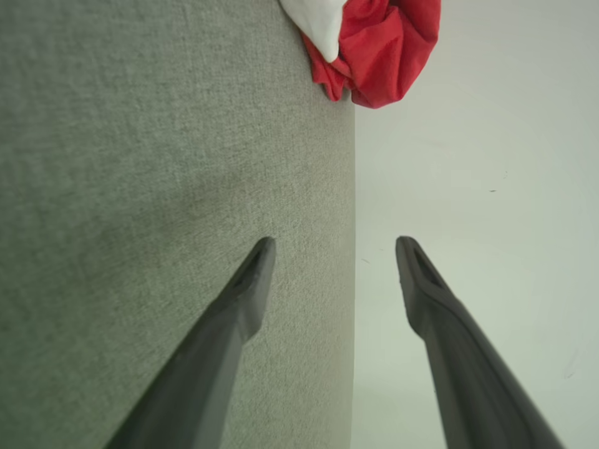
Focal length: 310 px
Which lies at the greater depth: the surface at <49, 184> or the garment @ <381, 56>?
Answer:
the garment @ <381, 56>
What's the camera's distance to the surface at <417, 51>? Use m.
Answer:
0.177 meters
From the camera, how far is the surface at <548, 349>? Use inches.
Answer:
24.4 inches
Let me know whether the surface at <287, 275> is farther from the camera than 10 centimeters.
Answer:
yes
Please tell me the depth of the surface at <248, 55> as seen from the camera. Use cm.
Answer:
12.8 centimeters
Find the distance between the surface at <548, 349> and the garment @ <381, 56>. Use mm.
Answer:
770 millimeters
